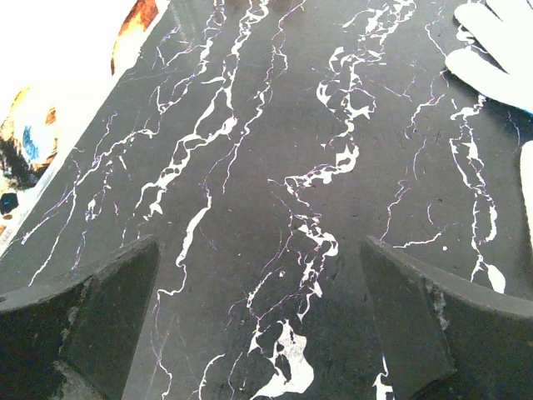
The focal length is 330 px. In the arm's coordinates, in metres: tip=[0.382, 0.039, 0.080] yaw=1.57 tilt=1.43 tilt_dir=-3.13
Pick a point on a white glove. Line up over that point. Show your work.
White glove: at (505, 33)
Spot straight below the gripper: (272, 290)
Error right in the picture ≈ 0.214 m
Error up in the picture ≈ 0.219 m
Picture right, in the arm's axes = (cos(yaw), sin(yaw)) = (cos(1.57), sin(1.57)) = (0.001, 1.000)
Picture up, in the arm's axes = (-sin(yaw), cos(yaw)) = (-1.000, 0.001)
Move = error right × picture right + error up × picture up = 0.214 × (0.001, 1.000) + 0.219 × (-1.000, 0.001) = (-0.219, 0.214) m
Goal = tip + move = (0.382, 0.039) + (-0.219, 0.214) = (0.163, 0.253) m
Distance to move = √((-0.219)² + 0.214²) = 0.306 m
Lined up before the move (within 0.02 m)? 0.306 ≥ 0.02, so no
